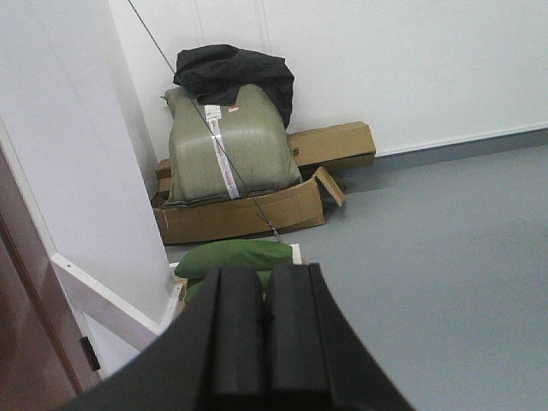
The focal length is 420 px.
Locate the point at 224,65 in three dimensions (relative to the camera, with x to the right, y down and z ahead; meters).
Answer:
(-0.194, -0.599, 2.092)

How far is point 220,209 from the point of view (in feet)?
6.72

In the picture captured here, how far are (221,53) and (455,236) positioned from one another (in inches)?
54.86

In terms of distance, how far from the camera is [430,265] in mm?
1651

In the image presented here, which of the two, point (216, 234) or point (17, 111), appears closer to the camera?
point (17, 111)

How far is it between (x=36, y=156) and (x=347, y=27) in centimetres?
179.7

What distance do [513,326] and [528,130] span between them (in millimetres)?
1622

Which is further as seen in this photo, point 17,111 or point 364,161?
point 364,161

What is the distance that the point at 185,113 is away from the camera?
2135 millimetres

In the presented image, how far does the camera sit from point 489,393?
1.10 m

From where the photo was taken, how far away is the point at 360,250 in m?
1.85

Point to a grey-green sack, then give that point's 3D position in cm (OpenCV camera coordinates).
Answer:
(227, 141), at (-17.3, -21.2, 198.4)

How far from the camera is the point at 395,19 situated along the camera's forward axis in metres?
2.26

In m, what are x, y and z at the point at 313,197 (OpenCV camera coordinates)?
(0.241, 0.052, 2.049)

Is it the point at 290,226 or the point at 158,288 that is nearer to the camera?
the point at 158,288

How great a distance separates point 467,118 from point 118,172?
201.0 cm

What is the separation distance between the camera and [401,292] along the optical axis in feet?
5.05

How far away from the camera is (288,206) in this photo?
2.03m
